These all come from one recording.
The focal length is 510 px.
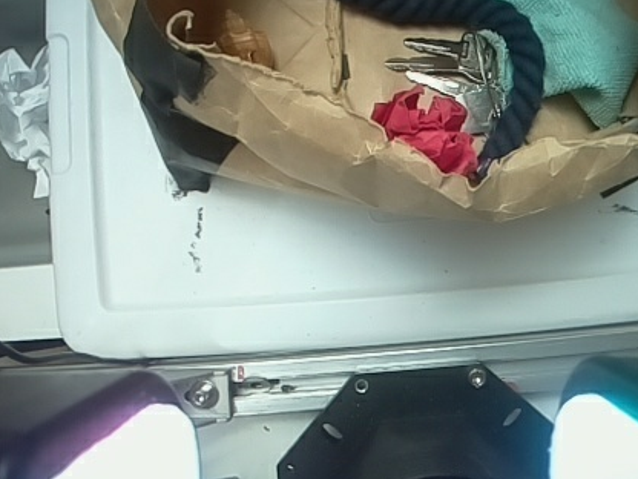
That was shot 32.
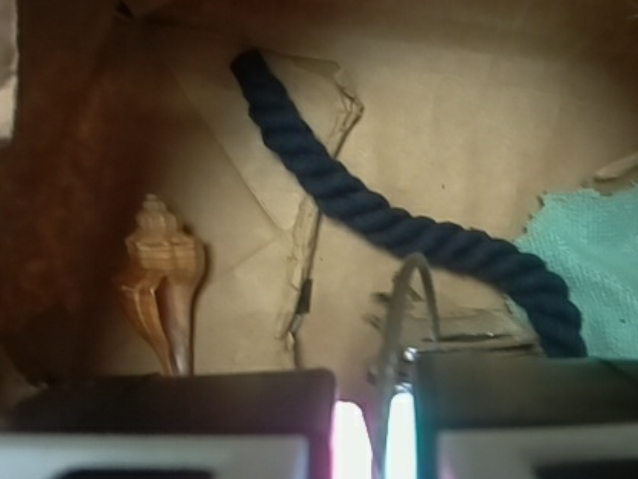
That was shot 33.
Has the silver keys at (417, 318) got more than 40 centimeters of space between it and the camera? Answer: nope
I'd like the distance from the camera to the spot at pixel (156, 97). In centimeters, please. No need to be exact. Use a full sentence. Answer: The camera is separated from the spot at pixel (156, 97) by 21 centimeters.
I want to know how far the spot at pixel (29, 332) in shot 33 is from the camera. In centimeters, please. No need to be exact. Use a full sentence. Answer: The spot at pixel (29, 332) in shot 33 has a depth from the camera of 19 centimeters.
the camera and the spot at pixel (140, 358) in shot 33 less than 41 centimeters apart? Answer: yep
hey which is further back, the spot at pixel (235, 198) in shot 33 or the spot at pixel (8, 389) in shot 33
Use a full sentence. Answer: Comparing the spot at pixel (235, 198) in shot 33 with the spot at pixel (8, 389) in shot 33, the object at greater depth is the spot at pixel (235, 198) in shot 33.
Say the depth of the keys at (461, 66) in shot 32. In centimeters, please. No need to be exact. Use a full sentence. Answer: The keys at (461, 66) in shot 32 is at a depth of 27 centimeters.
